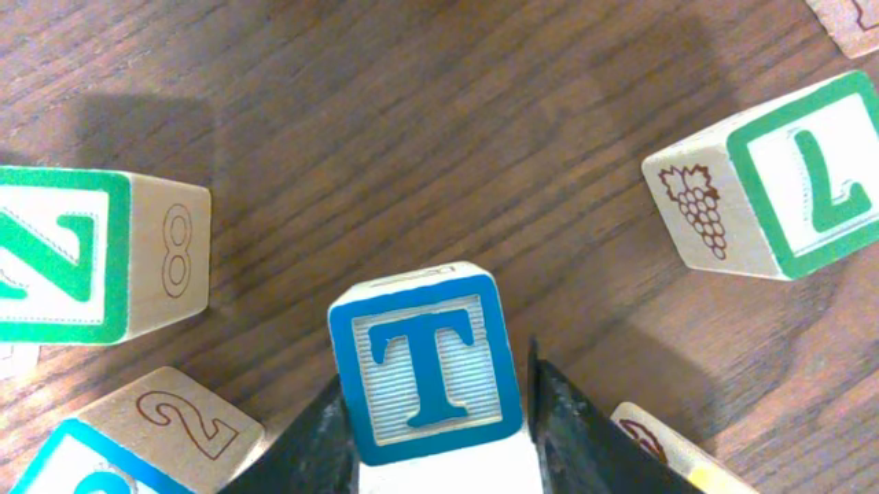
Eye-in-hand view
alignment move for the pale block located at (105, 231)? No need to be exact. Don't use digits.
left: fifty-five millimetres, up: forty-two millimetres
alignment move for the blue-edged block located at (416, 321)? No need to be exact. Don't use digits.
left: three millimetres, up: twenty-eight millimetres
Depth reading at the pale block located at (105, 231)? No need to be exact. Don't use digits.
seventy-five millimetres
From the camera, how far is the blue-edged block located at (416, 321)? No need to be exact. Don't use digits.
seventy-six millimetres
